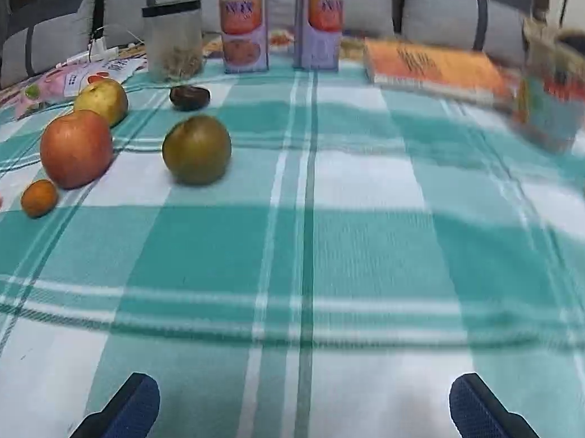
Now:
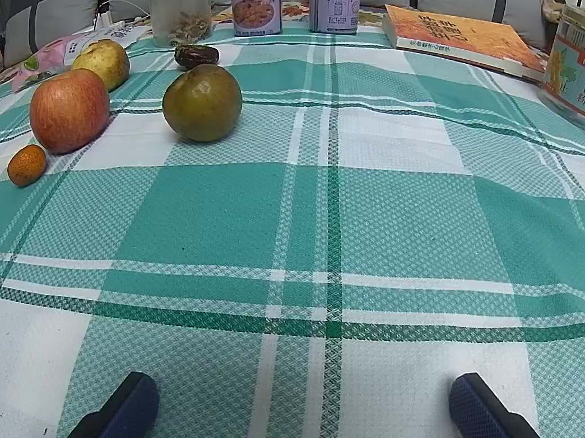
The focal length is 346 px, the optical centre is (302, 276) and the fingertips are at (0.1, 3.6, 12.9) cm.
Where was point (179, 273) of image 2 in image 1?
[181, 298]
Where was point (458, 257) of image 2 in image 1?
[414, 282]
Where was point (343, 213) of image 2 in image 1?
[316, 246]
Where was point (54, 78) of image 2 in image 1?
[60, 114]
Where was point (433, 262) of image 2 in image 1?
[391, 286]
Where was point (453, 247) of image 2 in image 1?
[409, 273]
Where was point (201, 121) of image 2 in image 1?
[196, 166]
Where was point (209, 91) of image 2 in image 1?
[203, 141]
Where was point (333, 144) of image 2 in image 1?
[309, 185]
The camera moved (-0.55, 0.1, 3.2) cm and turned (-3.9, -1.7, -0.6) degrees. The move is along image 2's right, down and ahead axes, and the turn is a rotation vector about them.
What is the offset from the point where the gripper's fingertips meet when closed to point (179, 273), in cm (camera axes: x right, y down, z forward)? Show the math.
Match in image 1: (181, 298)
Lens distortion: too large to triangulate
Estimated depth ≈ 13.9 cm
Right of the camera ≈ -5.2 cm
Down from the camera ≈ -0.1 cm
Offset = (right, down, depth) - fingertips = (-5.2, -0.1, 13.9) - (0.1, 3.6, 12.9) = (-5.3, -3.7, 1.0) cm
Is that point where the fingertips would close? no
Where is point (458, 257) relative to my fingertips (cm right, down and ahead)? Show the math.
Match in image 1: (414, 282)
Lens distortion: too large to triangulate
Estimated depth ≈ 14.4 cm
Right of the camera ≈ 7.0 cm
Down from the camera ≈ -0.9 cm
Offset = (right, down, depth) - fingertips = (7.0, -0.9, 14.4) - (0.1, 3.6, 12.9) = (6.9, -4.5, 1.5) cm
Is that point where the fingertips would close? no
